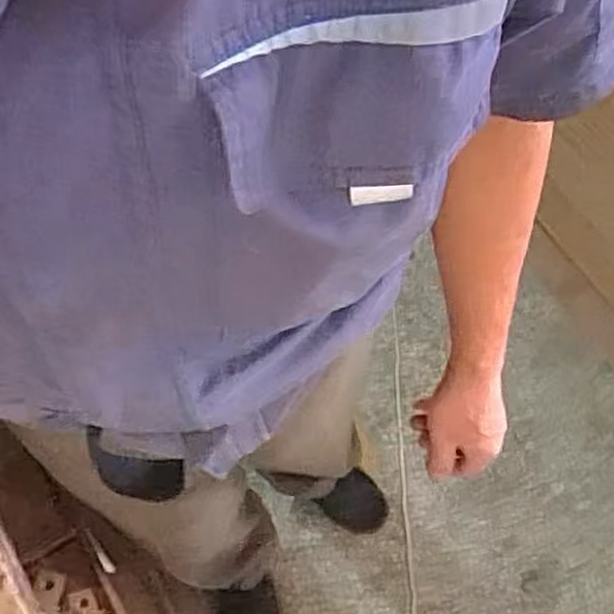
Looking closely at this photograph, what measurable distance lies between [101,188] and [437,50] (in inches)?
5.05

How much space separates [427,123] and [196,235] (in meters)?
0.101

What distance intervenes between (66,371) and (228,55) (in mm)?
193

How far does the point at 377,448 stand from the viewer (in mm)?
1426

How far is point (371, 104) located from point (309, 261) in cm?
7.5

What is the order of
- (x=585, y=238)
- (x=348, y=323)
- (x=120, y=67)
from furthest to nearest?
(x=585, y=238)
(x=348, y=323)
(x=120, y=67)

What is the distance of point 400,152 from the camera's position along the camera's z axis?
0.910 ft

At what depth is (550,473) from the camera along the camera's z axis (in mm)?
1376

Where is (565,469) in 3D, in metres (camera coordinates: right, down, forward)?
(0.515, 0.324, 1.378)

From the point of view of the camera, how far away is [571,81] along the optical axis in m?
0.388

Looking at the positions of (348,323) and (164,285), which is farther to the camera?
(348,323)

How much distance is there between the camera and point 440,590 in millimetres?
1280

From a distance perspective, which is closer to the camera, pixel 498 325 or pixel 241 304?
pixel 241 304

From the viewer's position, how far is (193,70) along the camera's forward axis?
239 millimetres

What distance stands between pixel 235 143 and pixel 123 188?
0.154 ft

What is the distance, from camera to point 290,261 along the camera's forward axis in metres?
0.315

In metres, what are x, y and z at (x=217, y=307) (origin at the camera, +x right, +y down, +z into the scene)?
(-0.042, 0.001, 0.352)

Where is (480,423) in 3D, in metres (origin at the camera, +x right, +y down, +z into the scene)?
(0.149, 0.100, 0.605)

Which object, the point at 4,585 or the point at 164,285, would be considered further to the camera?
the point at 4,585

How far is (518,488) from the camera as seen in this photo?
4.485 ft

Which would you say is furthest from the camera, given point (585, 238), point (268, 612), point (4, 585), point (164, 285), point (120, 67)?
point (585, 238)

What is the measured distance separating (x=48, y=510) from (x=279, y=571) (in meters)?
0.582

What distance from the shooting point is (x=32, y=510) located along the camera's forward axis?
2.851 ft
